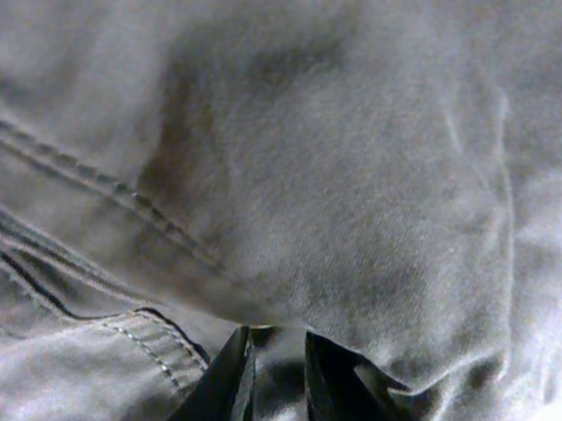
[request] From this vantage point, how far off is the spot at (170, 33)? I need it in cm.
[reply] Its depth is about 8.9 cm.
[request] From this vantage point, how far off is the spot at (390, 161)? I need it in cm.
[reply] Its depth is about 9.9 cm.
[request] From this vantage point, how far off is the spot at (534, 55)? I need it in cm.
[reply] Its depth is about 9.8 cm.
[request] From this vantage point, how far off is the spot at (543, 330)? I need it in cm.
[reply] Its depth is about 11.5 cm.
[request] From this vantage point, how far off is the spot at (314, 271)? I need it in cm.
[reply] Its depth is about 10.1 cm.
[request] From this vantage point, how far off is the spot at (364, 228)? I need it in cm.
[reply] Its depth is about 10.1 cm.
